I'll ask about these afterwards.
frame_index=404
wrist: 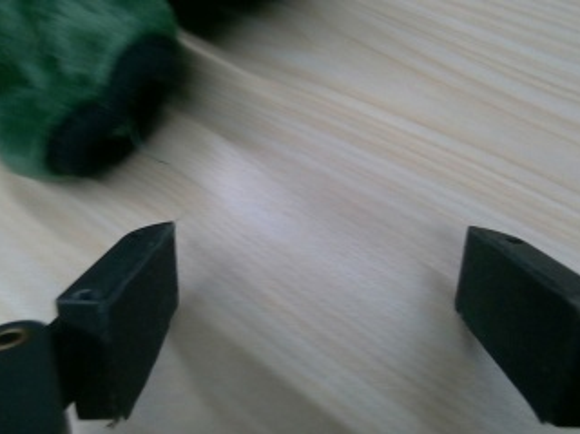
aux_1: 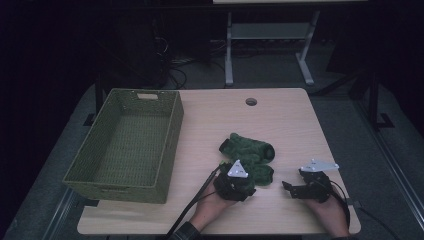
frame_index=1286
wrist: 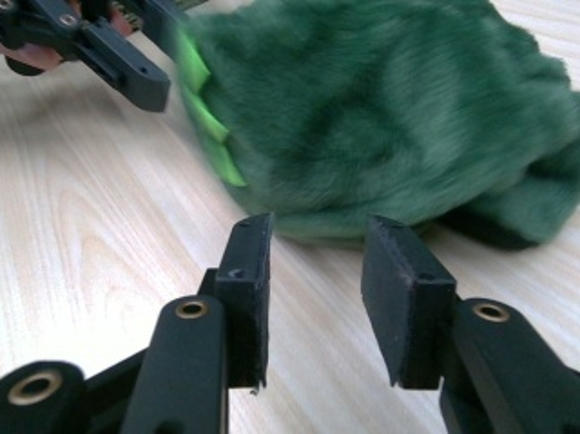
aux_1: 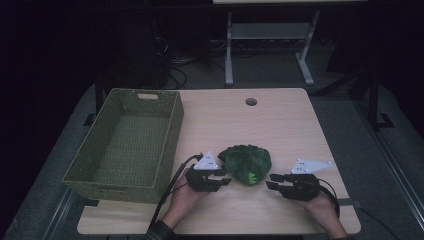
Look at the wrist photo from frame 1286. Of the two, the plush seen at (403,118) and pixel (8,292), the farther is pixel (8,292).
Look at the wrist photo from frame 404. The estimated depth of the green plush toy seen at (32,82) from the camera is 11.1 centimeters.
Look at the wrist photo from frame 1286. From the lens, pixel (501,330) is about 6.5 centimeters away.
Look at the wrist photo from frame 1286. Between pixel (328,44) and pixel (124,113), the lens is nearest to pixel (328,44).
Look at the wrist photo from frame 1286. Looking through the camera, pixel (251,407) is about 13.5 centimeters away.
